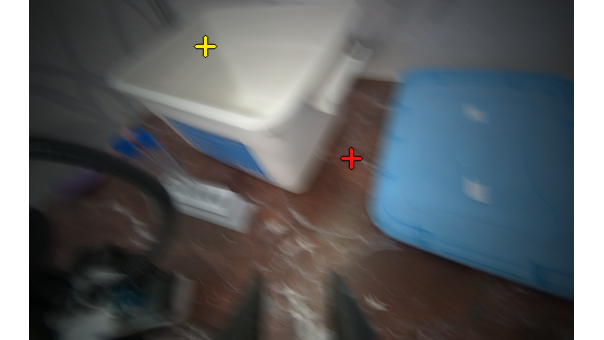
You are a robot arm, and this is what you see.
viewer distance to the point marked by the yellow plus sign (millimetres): 398
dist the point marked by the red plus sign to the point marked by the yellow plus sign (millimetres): 367
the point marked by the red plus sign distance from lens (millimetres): 333
